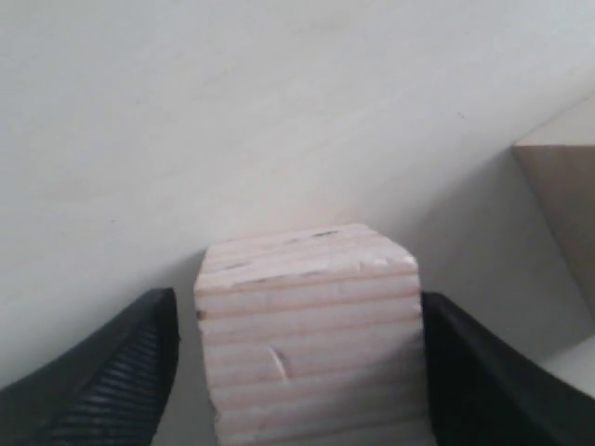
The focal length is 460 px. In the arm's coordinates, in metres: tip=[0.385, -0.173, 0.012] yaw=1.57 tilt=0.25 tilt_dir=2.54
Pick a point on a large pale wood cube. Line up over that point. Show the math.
Large pale wood cube: at (310, 313)
Where the gripper would land: (302, 324)
Gap right in the picture ≈ -0.001 m
Gap up in the picture ≈ 0.011 m
Picture right, in the arm's axes = (cos(yaw), sin(yaw)) = (cos(1.57), sin(1.57)) = (0.001, 1.000)
Picture up, in the arm's axes = (-sin(yaw), cos(yaw)) = (-1.000, 0.001)
Move = gap right · picture right + gap up · picture up = -0.001 · (0.001, 1.000) + 0.011 · (-1.000, 0.001) = (-0.011, -0.001) m
New position = tip + move = (0.385, -0.173) + (-0.011, -0.001) = (0.374, -0.174) m
Distance to move = √((-0.011)² + (-0.001)²) = 0.011 m
Lined up before moving (within 0.02 m)? 0.011 < 0.02, so yes
